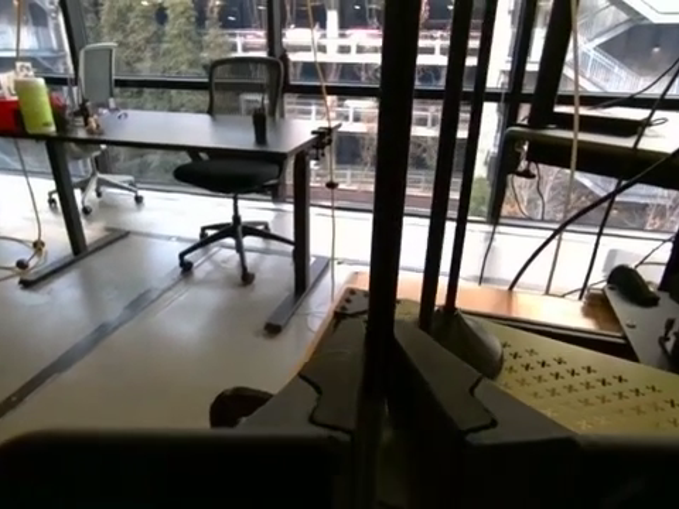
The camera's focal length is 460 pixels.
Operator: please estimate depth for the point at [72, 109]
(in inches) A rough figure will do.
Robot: ~79 inches
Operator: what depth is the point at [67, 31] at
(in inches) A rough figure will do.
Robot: ~122 inches
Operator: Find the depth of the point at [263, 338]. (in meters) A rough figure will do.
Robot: ~1.93 meters
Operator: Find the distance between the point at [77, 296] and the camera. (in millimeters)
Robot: ~2183 millimeters
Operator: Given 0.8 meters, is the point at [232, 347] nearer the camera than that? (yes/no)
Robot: No
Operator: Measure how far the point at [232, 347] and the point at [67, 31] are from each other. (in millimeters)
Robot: ~2695 millimeters
